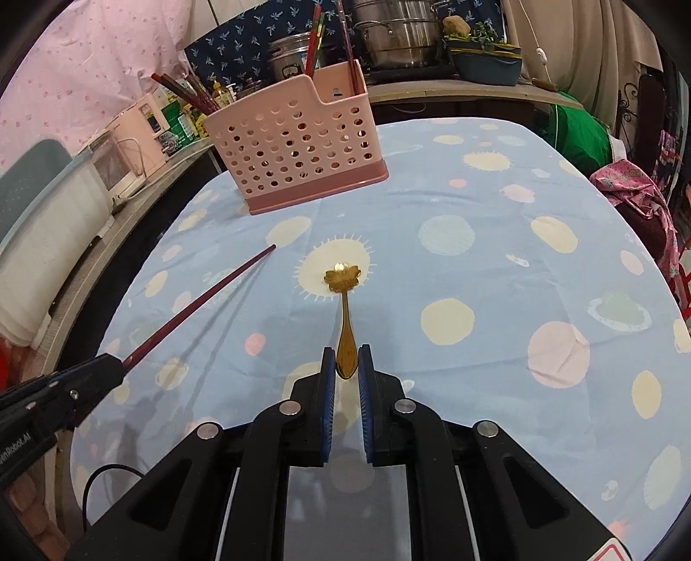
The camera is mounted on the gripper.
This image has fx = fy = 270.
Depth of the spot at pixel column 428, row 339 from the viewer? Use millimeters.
160mm.
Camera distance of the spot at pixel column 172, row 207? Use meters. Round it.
0.60m.
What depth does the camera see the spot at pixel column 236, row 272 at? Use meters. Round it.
0.24m.
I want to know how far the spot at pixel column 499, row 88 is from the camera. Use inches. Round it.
19in.
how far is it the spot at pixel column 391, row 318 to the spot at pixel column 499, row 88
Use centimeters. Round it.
76cm.
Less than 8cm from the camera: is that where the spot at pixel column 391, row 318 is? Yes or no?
No.
